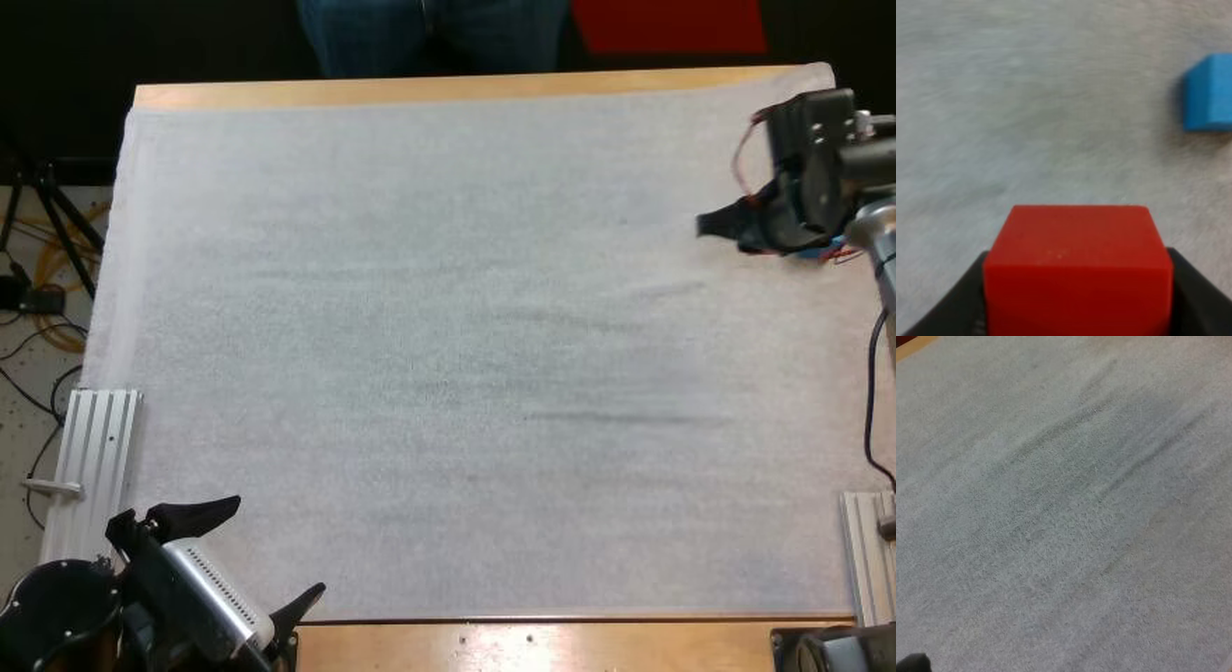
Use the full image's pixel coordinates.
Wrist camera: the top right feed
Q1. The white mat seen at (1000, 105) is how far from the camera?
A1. 27.2cm or so.

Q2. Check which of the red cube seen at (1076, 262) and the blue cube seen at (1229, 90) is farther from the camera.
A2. It's the blue cube.

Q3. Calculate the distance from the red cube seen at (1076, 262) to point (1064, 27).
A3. Around 21.3cm.

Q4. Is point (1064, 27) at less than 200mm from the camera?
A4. No.

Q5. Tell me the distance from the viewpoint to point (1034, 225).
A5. Its depth is about 11.1cm.

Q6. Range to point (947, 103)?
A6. It's roughly 26.9cm from the lens.

